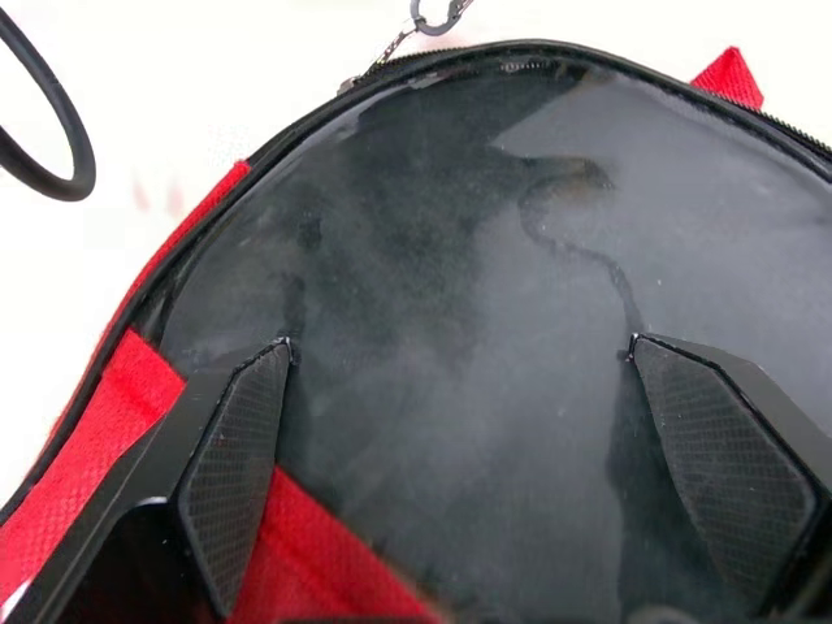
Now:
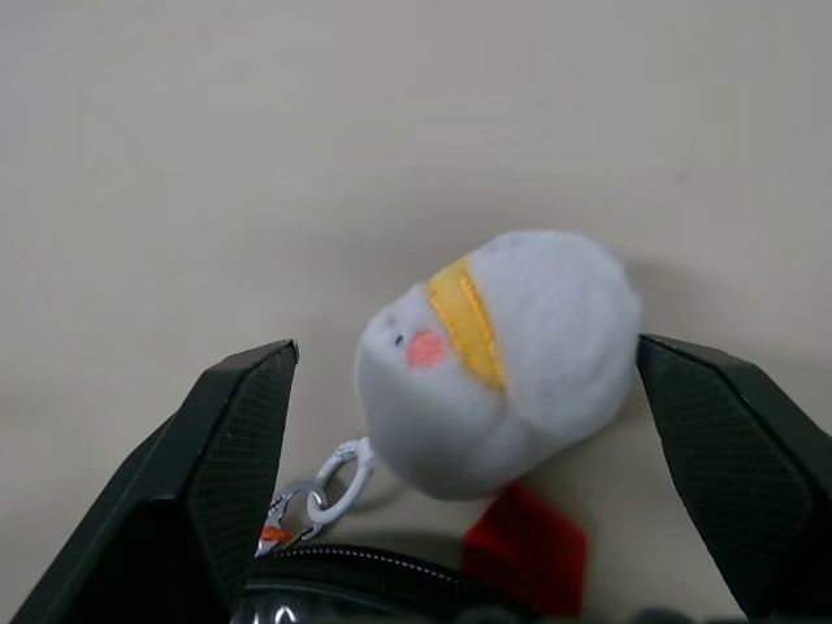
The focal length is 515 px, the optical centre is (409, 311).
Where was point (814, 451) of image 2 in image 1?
on the gripper
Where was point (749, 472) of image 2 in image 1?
on the gripper
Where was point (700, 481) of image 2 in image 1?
on the gripper
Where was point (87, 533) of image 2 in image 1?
on the gripper
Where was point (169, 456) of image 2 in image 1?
on the gripper
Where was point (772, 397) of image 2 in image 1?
on the gripper
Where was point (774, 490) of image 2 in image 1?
on the gripper
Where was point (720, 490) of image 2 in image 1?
on the gripper
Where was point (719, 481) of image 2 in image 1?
on the gripper
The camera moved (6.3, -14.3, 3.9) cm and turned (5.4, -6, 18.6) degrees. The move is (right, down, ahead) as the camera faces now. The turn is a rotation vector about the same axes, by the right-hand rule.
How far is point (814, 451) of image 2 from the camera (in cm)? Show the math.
Same point in image 1: it moves with the camera, so can't triangulate
Depth ≈ 6.2 cm
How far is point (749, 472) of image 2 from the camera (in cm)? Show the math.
Same point in image 1: it moves with the camera, so can't triangulate
Depth ≈ 6.8 cm
